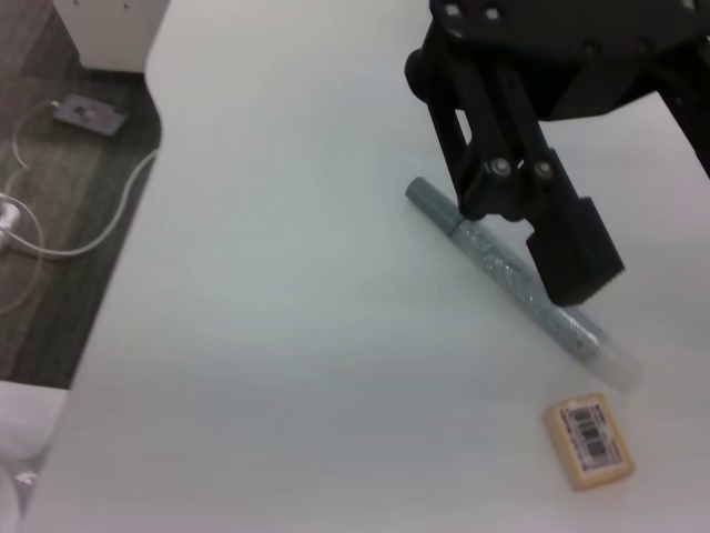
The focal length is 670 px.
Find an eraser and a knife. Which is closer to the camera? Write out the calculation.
Eraser: at (588, 441), depth ≈ 25.6 cm
Knife: at (510, 272), depth ≈ 29.5 cm
Compare the depths: 25.6 < 29.5
Closer to the camera: eraser
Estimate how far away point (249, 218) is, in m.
0.324
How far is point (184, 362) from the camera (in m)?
0.286
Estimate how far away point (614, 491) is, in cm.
25.8
